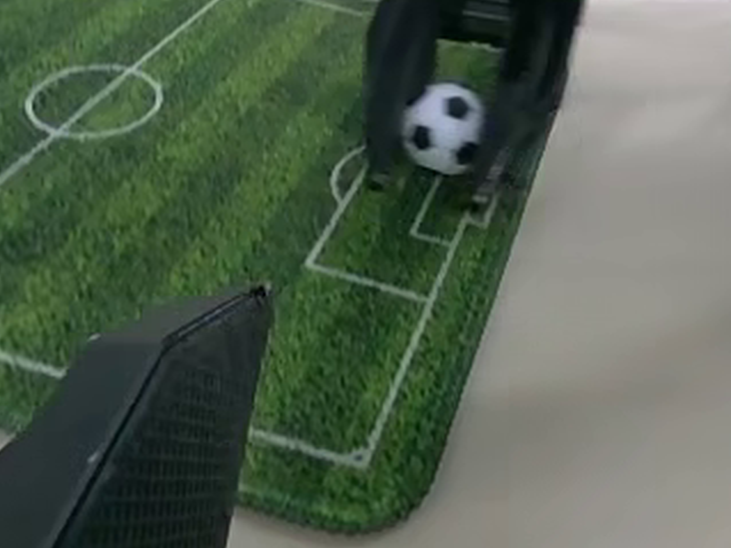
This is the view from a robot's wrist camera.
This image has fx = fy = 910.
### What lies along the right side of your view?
It is a plain, pale beige surface.

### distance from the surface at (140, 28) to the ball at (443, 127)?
approximately 11.1 cm

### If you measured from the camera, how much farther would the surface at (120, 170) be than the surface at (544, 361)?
approximately 3.3 cm

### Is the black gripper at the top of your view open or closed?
Partly open

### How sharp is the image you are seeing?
Somewhat blurry and soft

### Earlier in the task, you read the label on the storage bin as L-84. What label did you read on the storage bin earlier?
The label on the storage bin was L-84.

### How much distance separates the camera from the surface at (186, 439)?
approximately 8.1 cm

